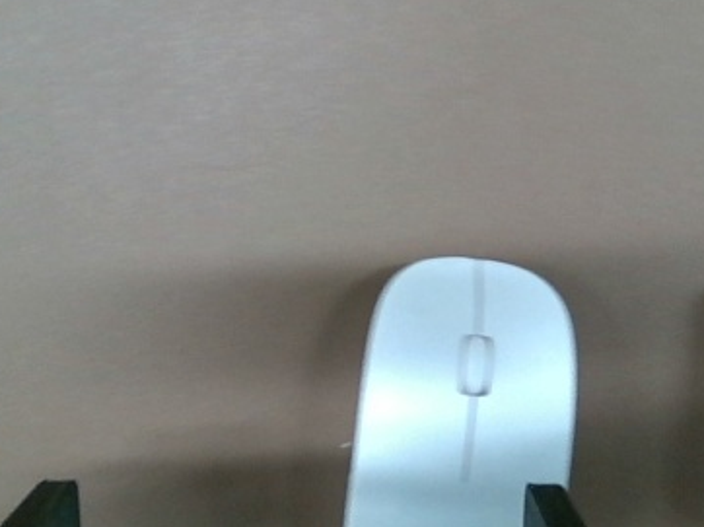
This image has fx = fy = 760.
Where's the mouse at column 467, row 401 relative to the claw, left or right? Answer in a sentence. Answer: The lateral correction needed for the mouse at column 467, row 401 is to the right.
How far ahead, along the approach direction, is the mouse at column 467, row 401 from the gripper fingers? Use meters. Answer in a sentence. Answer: The fingertips would draw level with the mouse at column 467, row 401 after a forward move of 0.041 m.
